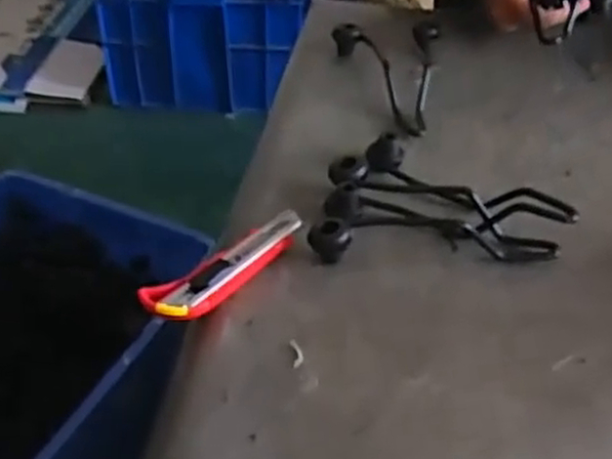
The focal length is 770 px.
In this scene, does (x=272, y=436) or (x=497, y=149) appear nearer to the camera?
(x=272, y=436)

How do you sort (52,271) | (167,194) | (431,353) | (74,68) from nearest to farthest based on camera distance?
(431,353), (52,271), (167,194), (74,68)

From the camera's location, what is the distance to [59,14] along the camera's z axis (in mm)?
2397

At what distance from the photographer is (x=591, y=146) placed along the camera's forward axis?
0.765 meters

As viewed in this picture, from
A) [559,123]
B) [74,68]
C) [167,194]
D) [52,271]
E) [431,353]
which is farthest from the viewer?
[74,68]

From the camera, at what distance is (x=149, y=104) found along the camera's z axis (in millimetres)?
2127

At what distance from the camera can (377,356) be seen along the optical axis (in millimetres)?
563

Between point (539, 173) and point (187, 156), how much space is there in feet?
3.406

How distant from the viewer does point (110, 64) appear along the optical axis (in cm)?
203.0

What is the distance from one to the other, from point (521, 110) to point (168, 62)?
1426 millimetres

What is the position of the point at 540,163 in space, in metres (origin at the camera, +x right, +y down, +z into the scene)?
(0.219, -0.062, 0.741)

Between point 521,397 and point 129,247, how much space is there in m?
0.907

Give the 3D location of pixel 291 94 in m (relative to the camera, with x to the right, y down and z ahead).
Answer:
(-0.016, -0.145, 0.831)

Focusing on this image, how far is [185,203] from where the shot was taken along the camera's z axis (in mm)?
1435

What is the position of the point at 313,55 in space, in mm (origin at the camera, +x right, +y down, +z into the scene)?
(8, -198, 883)

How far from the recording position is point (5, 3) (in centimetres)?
247.6

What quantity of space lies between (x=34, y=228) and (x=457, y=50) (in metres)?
0.816

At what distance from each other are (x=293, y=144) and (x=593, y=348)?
1.078 feet

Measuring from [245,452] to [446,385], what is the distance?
0.498ft

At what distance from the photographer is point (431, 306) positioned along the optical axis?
0.601 m

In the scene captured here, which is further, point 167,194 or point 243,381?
point 167,194

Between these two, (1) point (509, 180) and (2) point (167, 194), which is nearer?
(1) point (509, 180)

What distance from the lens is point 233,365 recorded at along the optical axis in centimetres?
54.4
